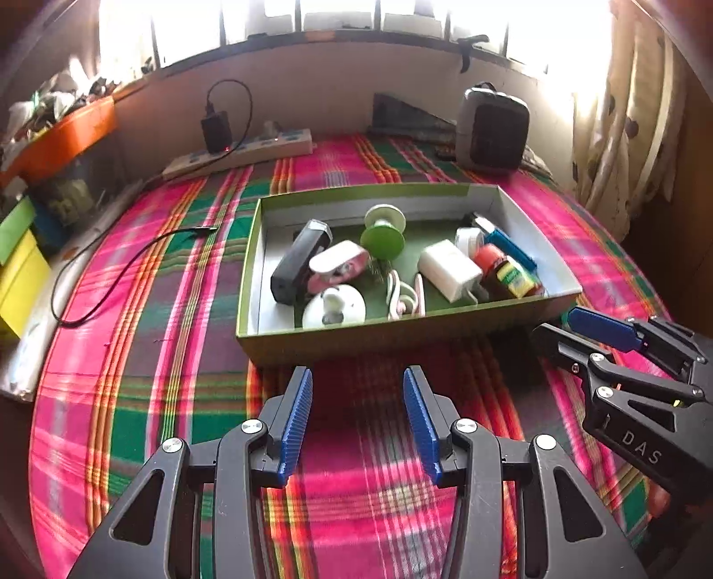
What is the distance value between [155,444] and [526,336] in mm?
265

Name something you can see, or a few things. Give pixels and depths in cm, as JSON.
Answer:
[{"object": "green box", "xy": [250, 267], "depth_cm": 17.5}, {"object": "plaid cloth", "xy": [134, 311], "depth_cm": 18.5}]

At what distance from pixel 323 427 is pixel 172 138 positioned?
0.565 meters

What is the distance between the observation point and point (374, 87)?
390mm

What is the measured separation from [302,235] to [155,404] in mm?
160

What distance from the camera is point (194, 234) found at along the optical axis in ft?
0.814

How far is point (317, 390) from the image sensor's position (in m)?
0.151

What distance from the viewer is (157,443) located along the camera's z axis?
4.76 inches

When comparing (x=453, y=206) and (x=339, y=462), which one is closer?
(x=339, y=462)

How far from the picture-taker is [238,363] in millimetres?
160

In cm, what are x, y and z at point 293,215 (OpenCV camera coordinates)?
(-5.7, -8.0, 23.9)

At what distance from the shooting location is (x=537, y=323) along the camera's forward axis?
7.05 inches

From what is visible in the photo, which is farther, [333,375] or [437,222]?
[437,222]

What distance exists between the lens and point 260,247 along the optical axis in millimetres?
209

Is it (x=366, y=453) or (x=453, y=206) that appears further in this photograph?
(x=453, y=206)

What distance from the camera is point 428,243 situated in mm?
231

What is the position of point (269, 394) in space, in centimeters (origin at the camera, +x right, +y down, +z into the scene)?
(-5.0, 5.3, 14.8)

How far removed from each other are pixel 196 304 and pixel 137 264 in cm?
12.0
